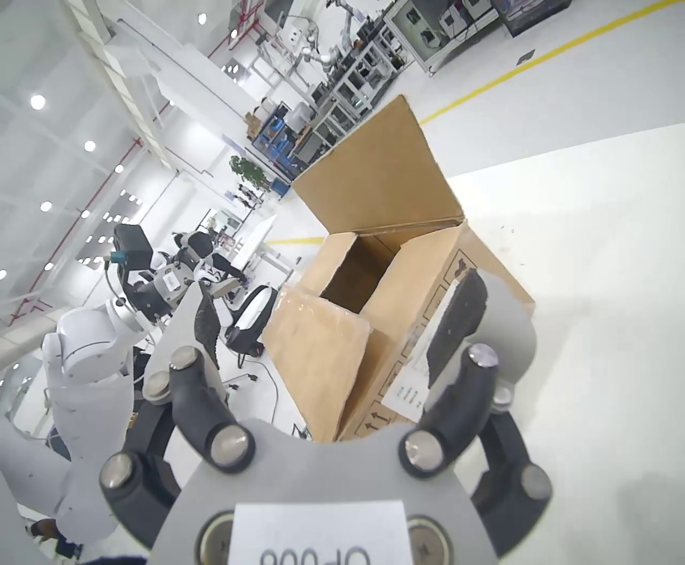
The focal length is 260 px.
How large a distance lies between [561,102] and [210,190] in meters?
7.651

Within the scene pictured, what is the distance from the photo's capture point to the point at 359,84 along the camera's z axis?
4630 millimetres

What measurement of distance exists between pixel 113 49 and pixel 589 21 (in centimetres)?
682.4

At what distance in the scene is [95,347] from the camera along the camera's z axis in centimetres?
34.8

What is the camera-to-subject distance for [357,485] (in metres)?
0.053

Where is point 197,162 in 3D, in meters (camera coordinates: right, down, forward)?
(-3.864, -3.015, 7.063)

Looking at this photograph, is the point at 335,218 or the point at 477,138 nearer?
the point at 335,218

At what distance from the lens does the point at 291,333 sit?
371mm

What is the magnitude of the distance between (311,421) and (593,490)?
241 millimetres

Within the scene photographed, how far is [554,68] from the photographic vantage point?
1.390 metres

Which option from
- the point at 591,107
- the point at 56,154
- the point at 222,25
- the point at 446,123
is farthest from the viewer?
the point at 222,25

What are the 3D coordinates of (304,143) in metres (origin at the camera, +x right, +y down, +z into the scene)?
(-0.659, -2.683, 5.407)

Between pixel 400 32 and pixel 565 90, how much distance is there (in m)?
2.506

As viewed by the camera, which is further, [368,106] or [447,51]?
[368,106]

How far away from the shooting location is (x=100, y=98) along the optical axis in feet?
17.876

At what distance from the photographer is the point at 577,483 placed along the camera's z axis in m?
0.184

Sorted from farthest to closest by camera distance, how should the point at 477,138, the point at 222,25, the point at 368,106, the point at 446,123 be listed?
the point at 222,25
the point at 368,106
the point at 446,123
the point at 477,138

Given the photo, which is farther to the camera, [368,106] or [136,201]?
[136,201]

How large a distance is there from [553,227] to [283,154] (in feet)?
21.510

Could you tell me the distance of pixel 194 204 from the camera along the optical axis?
711.3 centimetres

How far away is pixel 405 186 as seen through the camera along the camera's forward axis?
0.263m

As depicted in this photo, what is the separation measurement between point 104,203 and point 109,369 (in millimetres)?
9000

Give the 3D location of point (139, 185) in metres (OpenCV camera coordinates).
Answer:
(-5.437, -2.343, 6.920)
